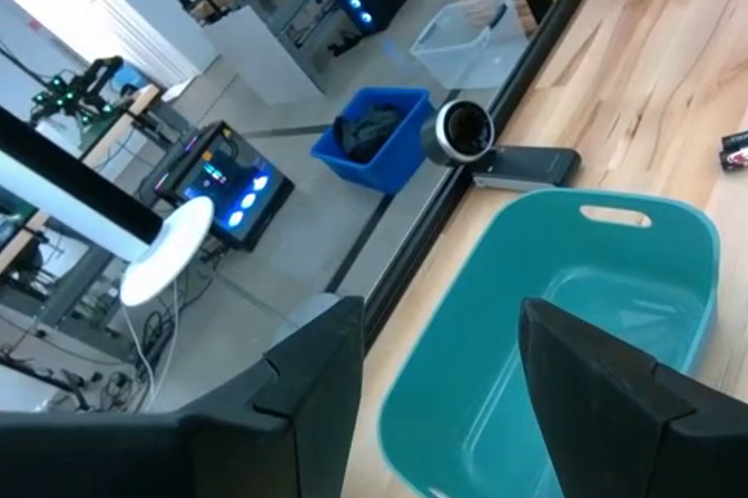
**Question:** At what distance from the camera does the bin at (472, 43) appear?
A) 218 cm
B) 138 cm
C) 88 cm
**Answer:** A)

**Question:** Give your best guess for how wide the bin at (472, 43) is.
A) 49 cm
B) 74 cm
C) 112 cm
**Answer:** A)

